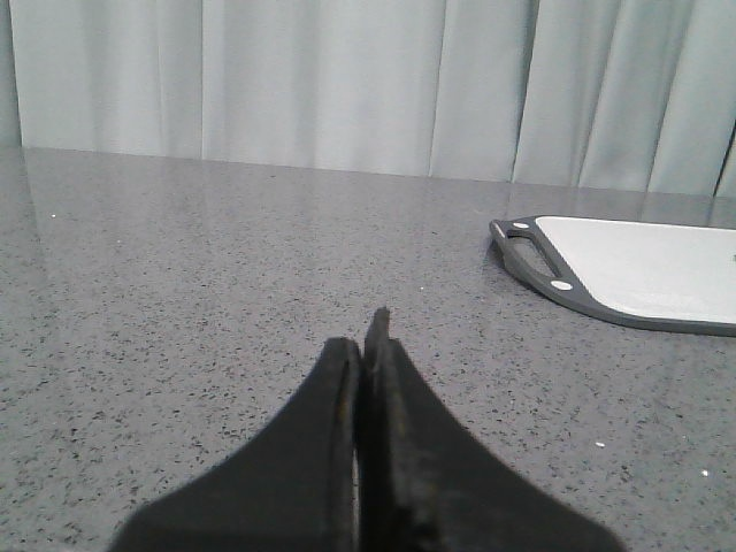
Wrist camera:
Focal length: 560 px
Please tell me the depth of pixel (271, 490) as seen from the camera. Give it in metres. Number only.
0.064
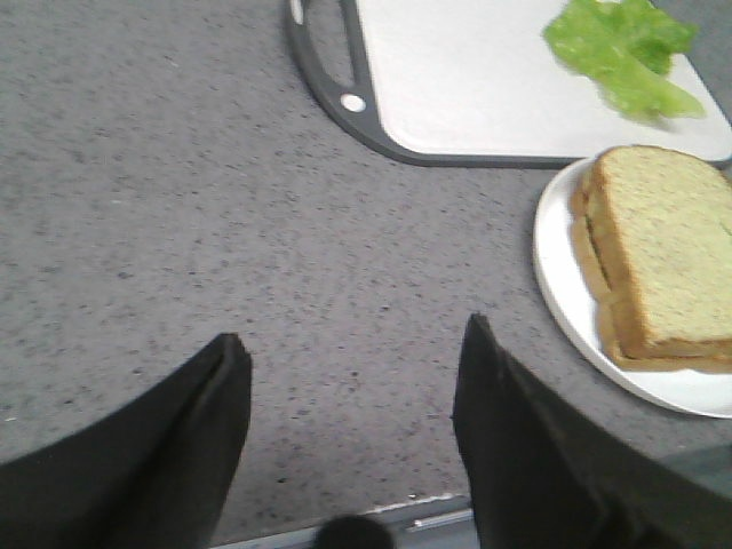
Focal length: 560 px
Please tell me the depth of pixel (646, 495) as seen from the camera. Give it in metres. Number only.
0.067
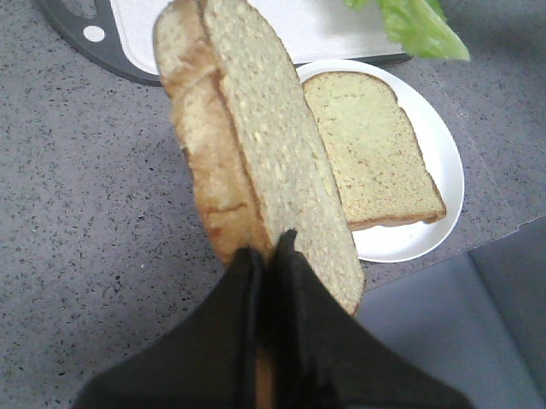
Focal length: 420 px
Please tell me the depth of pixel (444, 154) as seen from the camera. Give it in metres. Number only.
0.374
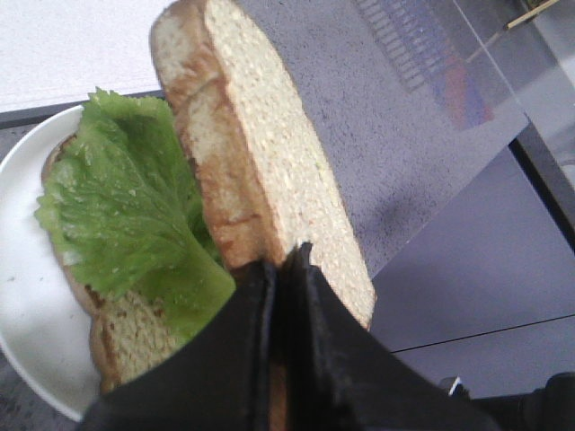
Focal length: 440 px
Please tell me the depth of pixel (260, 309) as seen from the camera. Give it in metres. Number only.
0.094
